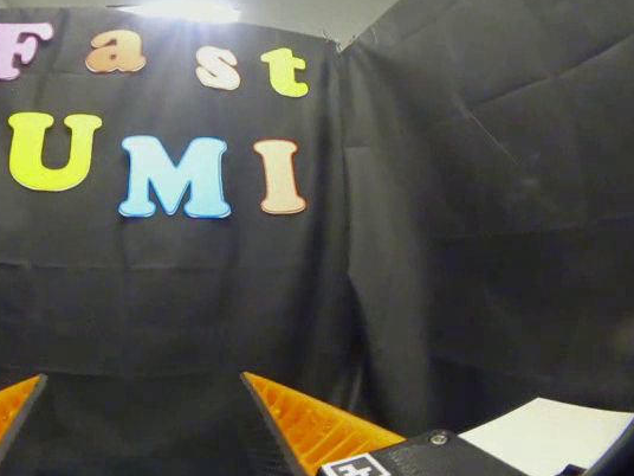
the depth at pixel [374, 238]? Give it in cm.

I'd estimate 124.7 centimetres.

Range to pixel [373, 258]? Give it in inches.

It's about 48.3 inches away.

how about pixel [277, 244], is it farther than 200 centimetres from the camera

no

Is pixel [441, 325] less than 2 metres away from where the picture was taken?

yes

